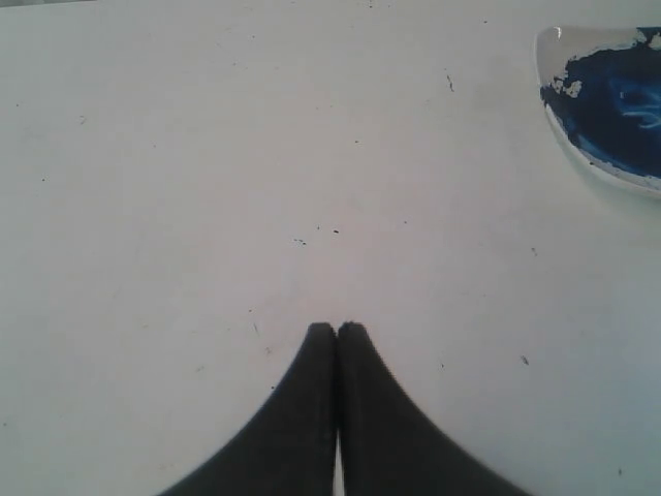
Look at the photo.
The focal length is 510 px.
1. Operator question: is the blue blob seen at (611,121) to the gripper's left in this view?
no
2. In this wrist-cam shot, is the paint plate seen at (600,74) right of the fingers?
yes
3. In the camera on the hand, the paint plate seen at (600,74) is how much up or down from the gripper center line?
For the arm to point straight at the paint plate seen at (600,74), its up/down shift in the gripper's own frame is 40 millimetres up.
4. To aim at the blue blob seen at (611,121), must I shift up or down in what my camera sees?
To face the blue blob seen at (611,121) head-on, the arm should shift in its camera frame up.
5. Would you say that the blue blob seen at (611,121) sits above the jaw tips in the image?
Yes.
